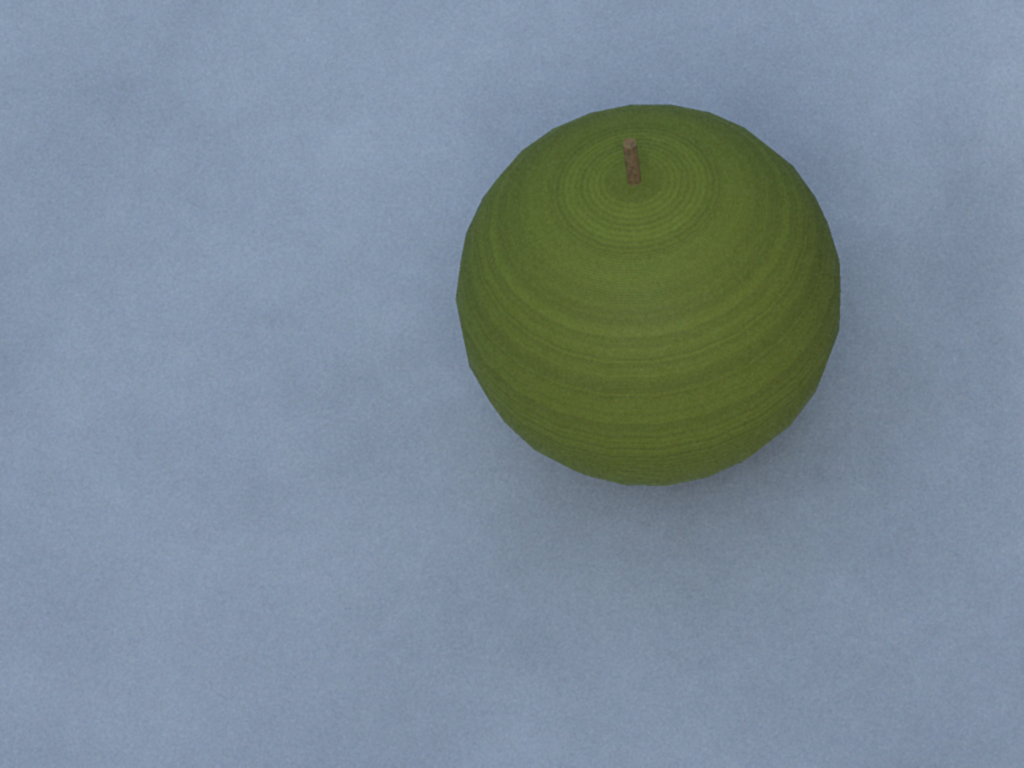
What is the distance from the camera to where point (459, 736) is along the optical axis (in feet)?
1.771

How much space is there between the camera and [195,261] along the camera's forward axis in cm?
61.5

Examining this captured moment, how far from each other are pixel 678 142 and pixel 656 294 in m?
0.032

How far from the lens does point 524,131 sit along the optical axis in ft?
2.056

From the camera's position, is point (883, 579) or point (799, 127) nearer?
point (883, 579)

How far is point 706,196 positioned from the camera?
525 millimetres

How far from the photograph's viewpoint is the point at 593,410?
527 millimetres

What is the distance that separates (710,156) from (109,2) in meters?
0.190

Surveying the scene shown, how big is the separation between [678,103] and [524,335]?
0.116 metres

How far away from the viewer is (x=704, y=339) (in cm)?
52.0

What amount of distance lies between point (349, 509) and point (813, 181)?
4.77 inches

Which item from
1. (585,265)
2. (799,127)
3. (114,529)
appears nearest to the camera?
(585,265)

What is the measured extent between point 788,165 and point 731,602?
0.271ft

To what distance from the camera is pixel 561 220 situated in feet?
1.726

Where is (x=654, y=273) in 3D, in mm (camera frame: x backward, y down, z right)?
(-519, -20, 25)

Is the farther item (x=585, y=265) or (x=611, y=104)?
(x=611, y=104)

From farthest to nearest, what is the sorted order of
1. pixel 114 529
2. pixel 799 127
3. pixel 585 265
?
1. pixel 799 127
2. pixel 114 529
3. pixel 585 265

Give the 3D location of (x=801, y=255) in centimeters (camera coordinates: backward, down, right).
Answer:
(-53.0, -2.3, 5.2)

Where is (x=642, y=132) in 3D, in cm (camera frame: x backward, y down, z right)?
(-53.6, -4.6, 2.4)

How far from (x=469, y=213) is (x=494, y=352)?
85mm

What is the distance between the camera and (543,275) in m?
0.524

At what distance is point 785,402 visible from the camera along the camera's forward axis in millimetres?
536
